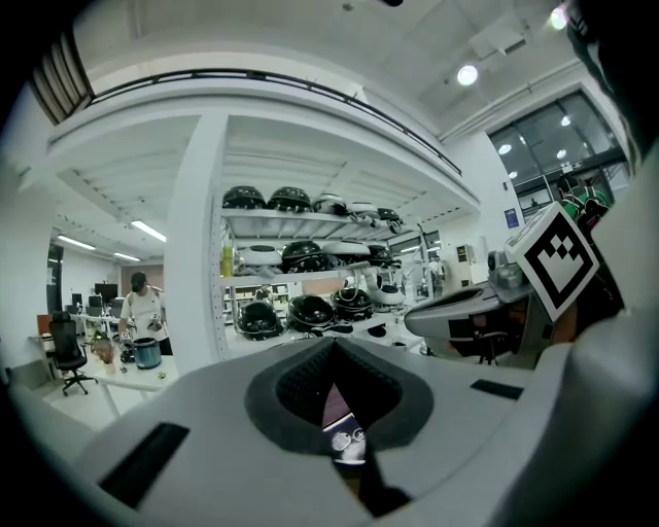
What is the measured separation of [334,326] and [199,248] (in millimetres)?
935

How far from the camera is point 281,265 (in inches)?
40.49

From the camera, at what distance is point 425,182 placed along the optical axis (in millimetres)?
1965

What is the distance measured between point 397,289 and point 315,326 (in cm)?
87.0

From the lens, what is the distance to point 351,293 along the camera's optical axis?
1.223m

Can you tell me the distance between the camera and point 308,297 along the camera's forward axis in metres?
1.189

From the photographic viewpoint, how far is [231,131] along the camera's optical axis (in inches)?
35.75

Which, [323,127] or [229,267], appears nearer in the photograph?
[229,267]

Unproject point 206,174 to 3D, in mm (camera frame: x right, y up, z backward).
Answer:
(-717, 502, -684)

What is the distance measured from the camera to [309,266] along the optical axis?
39.26 inches

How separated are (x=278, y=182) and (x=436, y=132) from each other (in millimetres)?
4800

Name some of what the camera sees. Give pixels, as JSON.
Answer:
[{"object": "person", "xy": [140, 310]}]

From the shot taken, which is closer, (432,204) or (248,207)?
(248,207)

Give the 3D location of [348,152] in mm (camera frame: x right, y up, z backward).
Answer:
(177, 1114, -1398)

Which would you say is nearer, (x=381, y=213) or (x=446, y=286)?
(x=381, y=213)

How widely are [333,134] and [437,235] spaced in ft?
14.808

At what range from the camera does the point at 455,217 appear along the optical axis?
142.23 inches

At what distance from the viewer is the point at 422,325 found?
0.478ft
